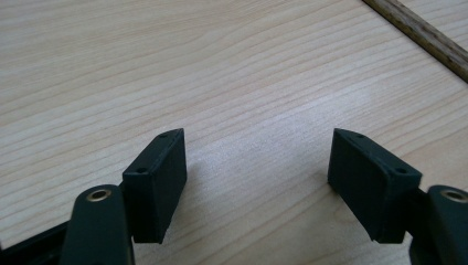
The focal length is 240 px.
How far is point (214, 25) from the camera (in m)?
0.16
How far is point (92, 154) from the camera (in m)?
0.11
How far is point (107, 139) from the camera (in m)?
0.12
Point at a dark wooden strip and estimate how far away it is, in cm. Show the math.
Position in the image: (418, 35)
Edge pixels: (415, 41), (428, 23)
Apparent span = sqrt((428 - 415)^2 + (41 - 23)^2) = 22 px
Real span ≈ 1.4 cm
Distance from the camera = focal length * real span / apparent span = 240 * 1.4 / 22 = 15.3 cm
